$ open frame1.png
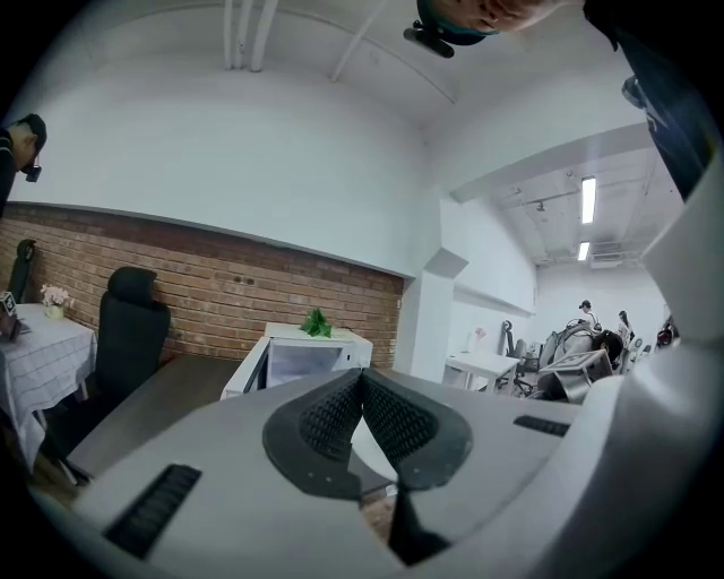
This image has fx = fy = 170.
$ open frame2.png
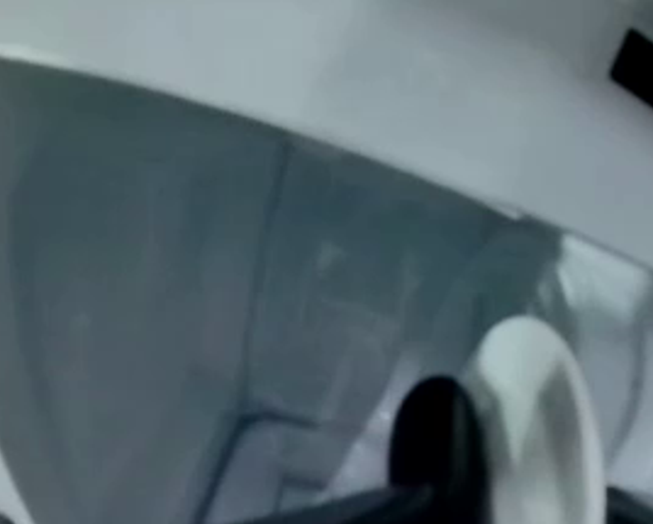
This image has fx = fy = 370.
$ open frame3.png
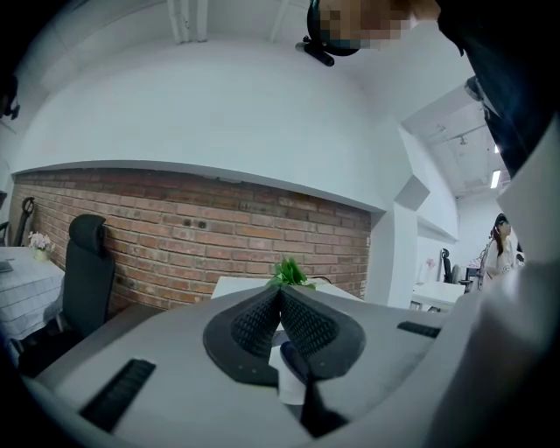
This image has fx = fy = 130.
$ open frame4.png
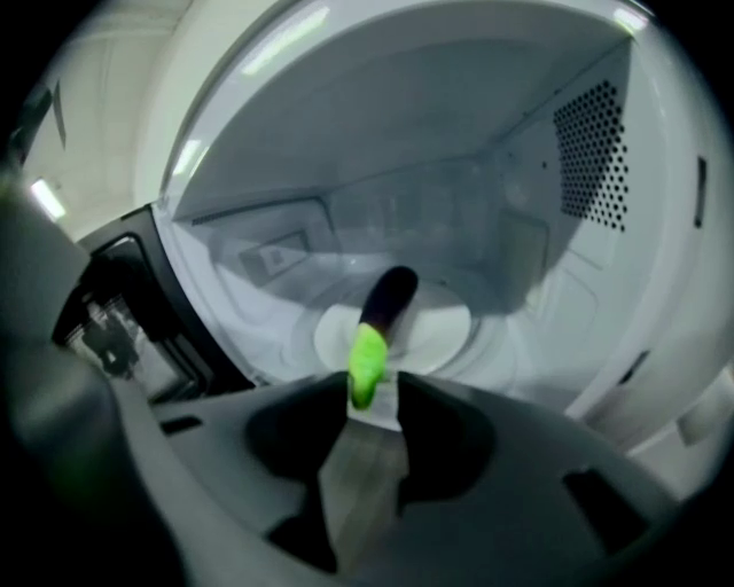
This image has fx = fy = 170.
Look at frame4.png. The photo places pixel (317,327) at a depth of 0.2 m.
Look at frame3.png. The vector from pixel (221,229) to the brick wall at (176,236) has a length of 0.2 m.
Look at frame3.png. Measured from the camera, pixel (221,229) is 0.6 m away.
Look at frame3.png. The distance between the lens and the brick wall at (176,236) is 0.5 m.
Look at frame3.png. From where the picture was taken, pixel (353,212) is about 0.8 m away.
